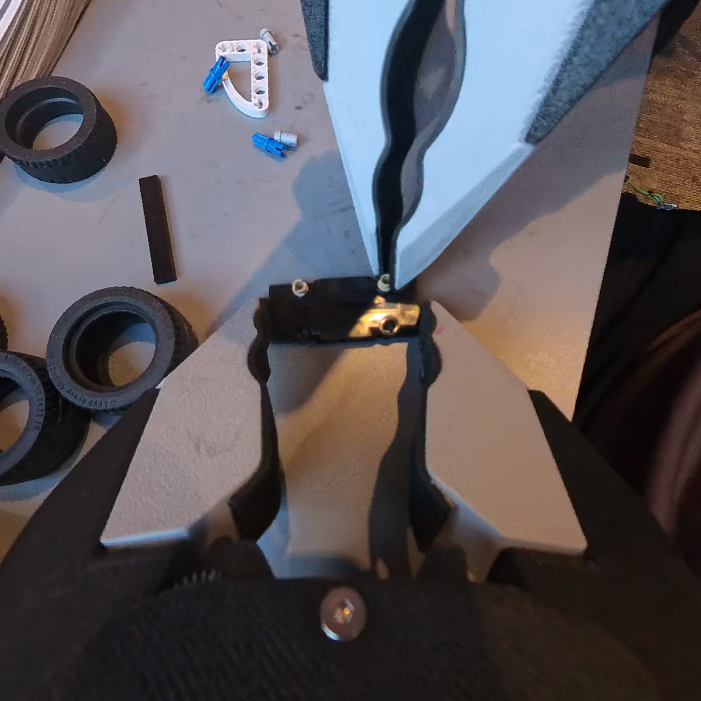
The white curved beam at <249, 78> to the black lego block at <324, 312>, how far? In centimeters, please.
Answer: Approx. 12.2cm.
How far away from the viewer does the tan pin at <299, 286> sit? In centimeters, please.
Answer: Approx. 14.6cm.
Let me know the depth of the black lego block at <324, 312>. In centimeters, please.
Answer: Approx. 14.5cm.
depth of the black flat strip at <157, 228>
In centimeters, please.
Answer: Approx. 15.6cm.
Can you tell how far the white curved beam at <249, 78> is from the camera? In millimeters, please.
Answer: Approx. 177mm.
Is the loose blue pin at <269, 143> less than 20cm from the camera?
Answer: Yes.
